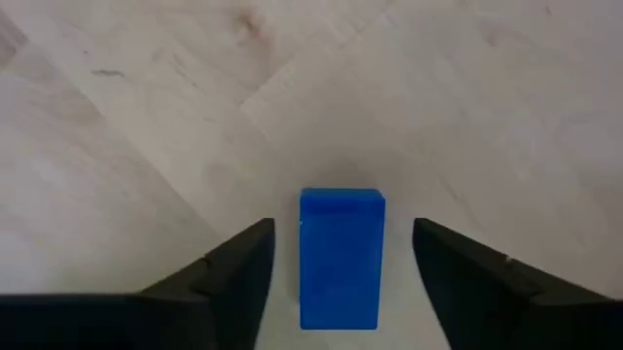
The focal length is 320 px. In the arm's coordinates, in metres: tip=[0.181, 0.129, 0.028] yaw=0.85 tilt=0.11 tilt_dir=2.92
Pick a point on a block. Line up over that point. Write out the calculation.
Block: at (343, 212)
Spot straight below the gripper: (342, 207)
Error right in the image: about 0.001 m
Error up in the image: about -0.002 m
Image right, in the arm's axes = (cos(yaw), sin(yaw)) = (cos(0.85), sin(0.85)) = (0.660, 0.751)
Image up, in the arm's axes = (-sin(yaw), cos(yaw)) = (-0.751, 0.660)
Move = error right * image right + error up * image up = 0.001 * (0.660, 0.751) + (-0.002) * (-0.751, 0.660) = (0.002, -0.001) m
Target = tip + move = (0.181, 0.129) + (0.002, -0.001) = (0.183, 0.128) m
Length of the move = sqrt(0.002^2 + (-0.001)^2) = 0.002 m
Lined up before moving (within 0.02 m)? 0.002 < 0.02, so yes
